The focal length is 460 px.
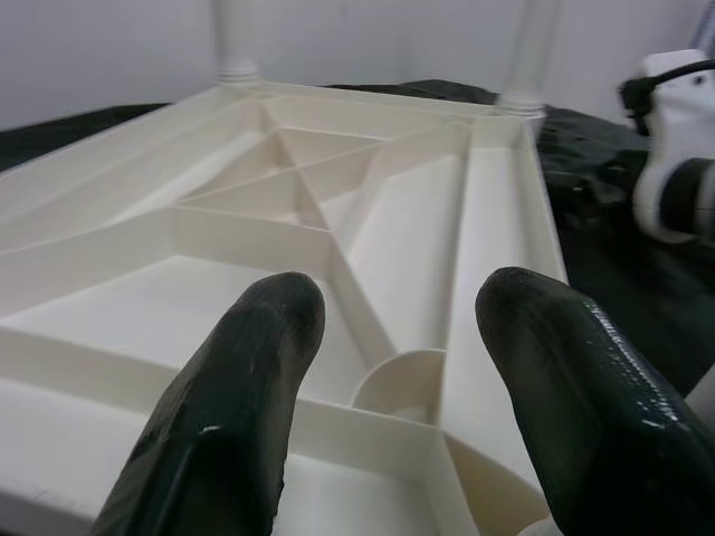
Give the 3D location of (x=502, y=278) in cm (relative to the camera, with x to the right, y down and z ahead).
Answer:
(2.8, 0.3, 9.2)

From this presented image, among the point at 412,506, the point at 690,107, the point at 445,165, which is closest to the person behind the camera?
the point at 412,506

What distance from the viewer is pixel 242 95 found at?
40.8 cm

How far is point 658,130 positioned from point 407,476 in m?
0.263

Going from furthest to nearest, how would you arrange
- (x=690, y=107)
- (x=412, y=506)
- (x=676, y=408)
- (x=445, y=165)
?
(x=445, y=165) > (x=690, y=107) > (x=412, y=506) > (x=676, y=408)

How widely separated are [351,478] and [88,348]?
0.089 meters

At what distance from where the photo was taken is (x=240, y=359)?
0.212ft

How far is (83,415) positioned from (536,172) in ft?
0.914

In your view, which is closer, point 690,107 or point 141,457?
point 141,457

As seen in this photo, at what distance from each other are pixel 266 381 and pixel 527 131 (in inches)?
14.07

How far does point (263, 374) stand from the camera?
64mm

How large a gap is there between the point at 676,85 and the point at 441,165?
0.501 ft

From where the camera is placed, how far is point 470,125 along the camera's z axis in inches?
14.61

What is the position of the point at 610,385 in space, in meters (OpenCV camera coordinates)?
(0.033, 0.016, 0.060)

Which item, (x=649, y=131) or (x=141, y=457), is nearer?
(x=141, y=457)

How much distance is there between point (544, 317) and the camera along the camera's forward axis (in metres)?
0.074

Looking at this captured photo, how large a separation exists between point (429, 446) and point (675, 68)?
27.6 centimetres

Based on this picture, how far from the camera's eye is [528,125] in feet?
1.243

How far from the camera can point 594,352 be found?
0.210 feet

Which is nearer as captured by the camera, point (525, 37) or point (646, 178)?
point (646, 178)

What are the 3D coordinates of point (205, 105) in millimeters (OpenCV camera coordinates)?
(-131, -134, 381)

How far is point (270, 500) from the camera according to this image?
6.5 cm

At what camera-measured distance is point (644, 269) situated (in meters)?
0.296
